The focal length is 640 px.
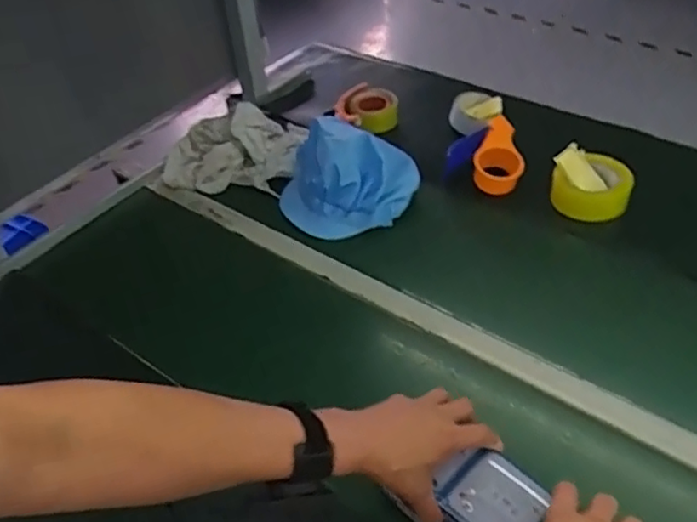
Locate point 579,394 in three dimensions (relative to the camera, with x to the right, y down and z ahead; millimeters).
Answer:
(291, 168, 808)

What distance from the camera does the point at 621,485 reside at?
730 millimetres

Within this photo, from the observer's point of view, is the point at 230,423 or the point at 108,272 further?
the point at 108,272

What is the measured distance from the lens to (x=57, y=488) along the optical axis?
387 millimetres

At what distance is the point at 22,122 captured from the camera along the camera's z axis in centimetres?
115.9

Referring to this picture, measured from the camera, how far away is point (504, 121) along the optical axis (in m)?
1.201

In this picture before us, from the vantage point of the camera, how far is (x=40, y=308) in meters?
1.048

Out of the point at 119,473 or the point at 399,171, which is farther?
the point at 399,171

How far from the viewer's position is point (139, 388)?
1.458 ft

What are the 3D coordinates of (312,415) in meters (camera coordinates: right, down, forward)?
(-0.029, 0.127, 0.530)

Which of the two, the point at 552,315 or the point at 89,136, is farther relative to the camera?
the point at 89,136

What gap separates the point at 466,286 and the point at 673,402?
39.1 cm

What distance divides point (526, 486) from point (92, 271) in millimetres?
790

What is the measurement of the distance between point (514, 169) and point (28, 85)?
2.689ft

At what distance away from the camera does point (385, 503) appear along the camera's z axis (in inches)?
25.62

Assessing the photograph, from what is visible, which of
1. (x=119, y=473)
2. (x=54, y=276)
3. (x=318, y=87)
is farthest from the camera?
(x=318, y=87)

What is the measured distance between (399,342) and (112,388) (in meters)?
0.519

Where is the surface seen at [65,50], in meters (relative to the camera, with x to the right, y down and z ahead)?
(-0.414, -0.308, 0.942)

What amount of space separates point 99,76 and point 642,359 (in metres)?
1.015

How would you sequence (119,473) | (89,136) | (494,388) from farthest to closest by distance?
(89,136) > (494,388) > (119,473)

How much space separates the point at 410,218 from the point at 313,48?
791 millimetres

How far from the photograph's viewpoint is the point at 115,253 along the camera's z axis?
1.089m

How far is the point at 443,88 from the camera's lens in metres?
1.335
